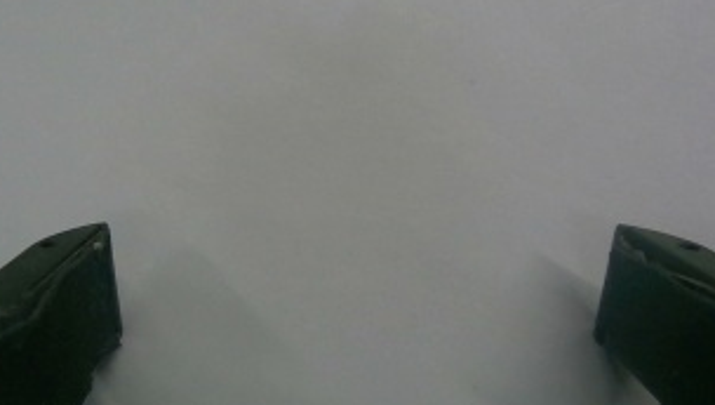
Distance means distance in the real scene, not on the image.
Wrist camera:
1. How far would I have to move to get from point (78, 326) to point (339, 137) in a straight line? Use a full sentence.
Point (339, 137) lies at a distance from point (78, 326) of about 7.4 cm.
2. How far would I have to move to get from point (146, 380) to point (104, 27) in a straight line? Use a full sentence.
Point (104, 27) lies at a distance from point (146, 380) of about 9.4 cm.
3. How far would I have to move to get from point (568, 401) to point (659, 130) in a straight line? Use a full sentence.
Point (659, 130) lies at a distance from point (568, 401) of about 7.2 cm.
4. Camera-to-point (339, 137) range? Use a full sentence.
Relative to the camera, point (339, 137) sits at a depth of 12.6 cm.
5. How far away from the viewer does point (104, 27) sit? Tell me briefly.
The image puts point (104, 27) at a depth of 13.3 cm.
6. Is it point (45, 382) or point (146, 380) that's closer to the camera? Use a full sentence.
Looking at point (45, 382) and point (146, 380), what sits nearer the lens is point (45, 382).
7. How far is point (78, 326) from where the picture was taken? Use a full sentence.
Seen from the camera, point (78, 326) lies at a depth of 7.4 cm.
